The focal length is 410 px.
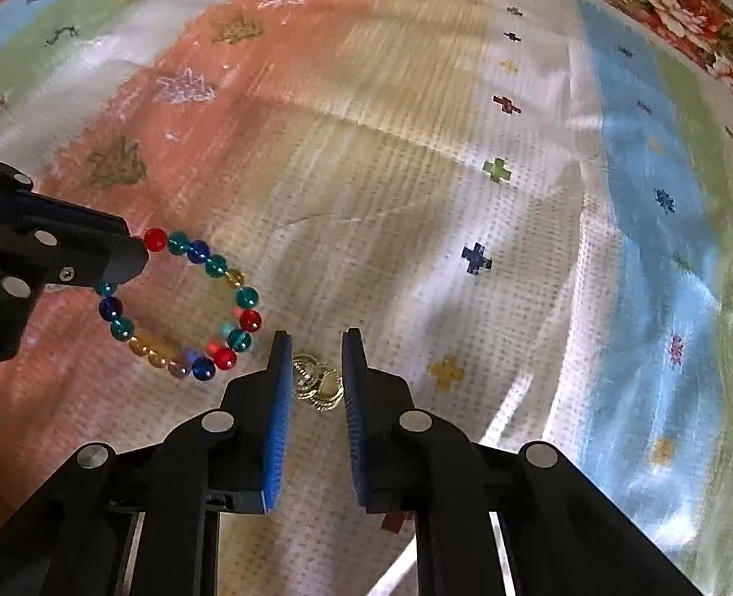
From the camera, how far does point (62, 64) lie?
0.630 feet

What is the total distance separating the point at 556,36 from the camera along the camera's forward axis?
0.29 metres

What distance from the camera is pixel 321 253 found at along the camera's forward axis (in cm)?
17.8

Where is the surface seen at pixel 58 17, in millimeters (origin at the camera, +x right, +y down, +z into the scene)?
(-262, -235, 210)

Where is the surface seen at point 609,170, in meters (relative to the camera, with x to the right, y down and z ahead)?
(0.166, -0.079, 0.229)

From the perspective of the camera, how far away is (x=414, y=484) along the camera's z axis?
6.9 cm

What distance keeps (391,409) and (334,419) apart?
0.07 metres

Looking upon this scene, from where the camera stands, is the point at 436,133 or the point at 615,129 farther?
the point at 615,129

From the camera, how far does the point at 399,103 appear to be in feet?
0.72

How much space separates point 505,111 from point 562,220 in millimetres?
83

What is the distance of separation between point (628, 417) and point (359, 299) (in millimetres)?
150

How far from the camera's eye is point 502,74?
248mm

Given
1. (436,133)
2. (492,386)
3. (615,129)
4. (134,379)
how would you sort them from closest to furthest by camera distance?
(134,379) < (492,386) < (436,133) < (615,129)

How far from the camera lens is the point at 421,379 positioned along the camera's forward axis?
16.3 centimetres

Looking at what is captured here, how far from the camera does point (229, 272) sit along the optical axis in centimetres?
16.8

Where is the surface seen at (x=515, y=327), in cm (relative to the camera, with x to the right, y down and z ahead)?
(6.8, 1.5, 17.8)

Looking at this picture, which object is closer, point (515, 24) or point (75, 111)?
point (75, 111)

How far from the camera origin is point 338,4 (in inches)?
10.10

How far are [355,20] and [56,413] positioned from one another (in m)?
0.31

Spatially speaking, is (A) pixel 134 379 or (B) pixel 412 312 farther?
(B) pixel 412 312

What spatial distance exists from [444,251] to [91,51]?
0.28m

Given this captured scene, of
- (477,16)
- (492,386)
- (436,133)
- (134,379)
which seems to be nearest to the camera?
(134,379)

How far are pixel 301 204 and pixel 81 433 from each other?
14.2 cm
